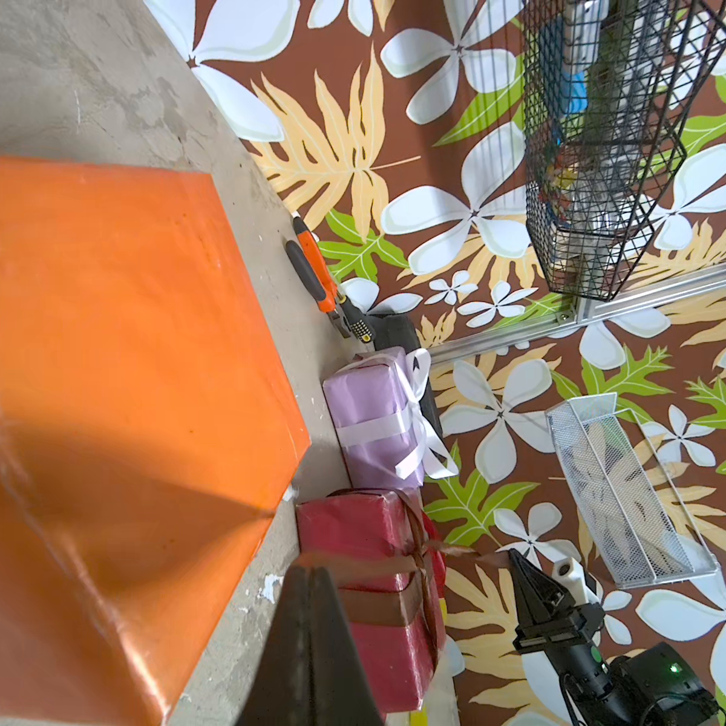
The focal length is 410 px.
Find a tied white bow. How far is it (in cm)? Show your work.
Location: (409, 419)
Opposite edges: (337, 433), (422, 412)
Span in pixels = √((422 - 337)² + (433 - 412)²) = 88 px
Physical span ≈ 10.4 cm
Distance = focal length · physical span / span in pixels = 410 · 10.4 / 88 = 48.5 cm
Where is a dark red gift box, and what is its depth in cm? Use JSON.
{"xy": [360, 523], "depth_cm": 31.0}
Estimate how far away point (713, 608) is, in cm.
61.3
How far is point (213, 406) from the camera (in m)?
0.143
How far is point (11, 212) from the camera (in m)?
0.093
